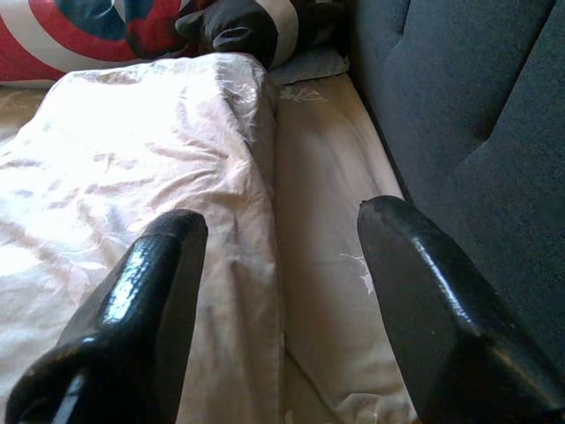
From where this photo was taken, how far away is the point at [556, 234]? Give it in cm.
It's 23.0 centimetres away.
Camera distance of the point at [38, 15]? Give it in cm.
63.6 centimetres, roughly.
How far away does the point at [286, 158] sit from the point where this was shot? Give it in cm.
Maybe 57.2 centimetres.
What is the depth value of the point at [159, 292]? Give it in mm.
The point at [159, 292] sits about 62 millimetres away.
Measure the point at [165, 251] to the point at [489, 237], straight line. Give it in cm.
Somewhere around 30.8 centimetres.
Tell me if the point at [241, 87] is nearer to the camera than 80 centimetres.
Yep.
